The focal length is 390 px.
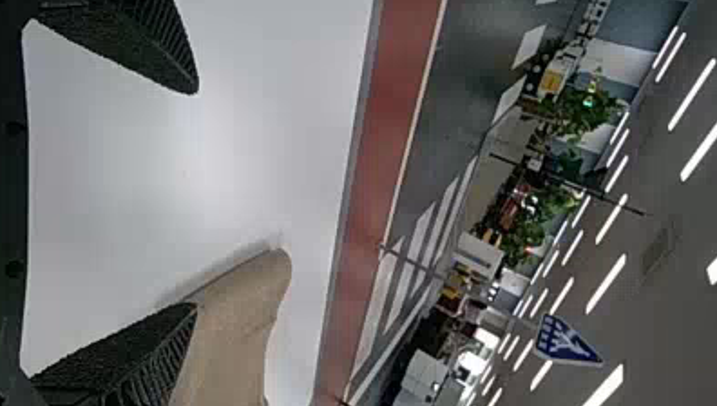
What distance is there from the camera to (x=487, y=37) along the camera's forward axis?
4.178 metres

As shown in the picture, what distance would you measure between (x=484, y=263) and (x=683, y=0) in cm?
1097.4

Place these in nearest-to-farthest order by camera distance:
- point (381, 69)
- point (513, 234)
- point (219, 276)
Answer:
point (219, 276) → point (381, 69) → point (513, 234)

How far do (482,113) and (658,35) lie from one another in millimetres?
10876

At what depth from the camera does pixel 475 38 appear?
379.8 centimetres

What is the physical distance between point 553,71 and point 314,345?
8520 mm

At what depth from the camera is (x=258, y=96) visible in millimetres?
382

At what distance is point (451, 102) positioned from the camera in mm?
3973

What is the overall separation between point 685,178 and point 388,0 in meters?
5.294

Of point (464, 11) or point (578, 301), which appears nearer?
point (464, 11)

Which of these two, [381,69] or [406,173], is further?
[406,173]

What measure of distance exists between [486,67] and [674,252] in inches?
120.36

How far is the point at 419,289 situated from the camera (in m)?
7.263

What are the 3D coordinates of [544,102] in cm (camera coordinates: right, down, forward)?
(386.1, -209.4, 810.9)

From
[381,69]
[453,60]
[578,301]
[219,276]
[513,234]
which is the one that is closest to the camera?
[219,276]

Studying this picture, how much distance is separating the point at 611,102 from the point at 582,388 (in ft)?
21.182

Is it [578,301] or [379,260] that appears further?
[578,301]

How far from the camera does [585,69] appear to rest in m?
13.027

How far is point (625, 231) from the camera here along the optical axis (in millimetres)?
6779

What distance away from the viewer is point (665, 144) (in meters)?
6.975

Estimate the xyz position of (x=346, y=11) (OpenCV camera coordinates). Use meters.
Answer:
(-0.013, -0.215, 0.437)

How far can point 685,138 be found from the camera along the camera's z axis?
6039 millimetres

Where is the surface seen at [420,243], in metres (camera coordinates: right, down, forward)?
(0.885, 0.577, 5.585)
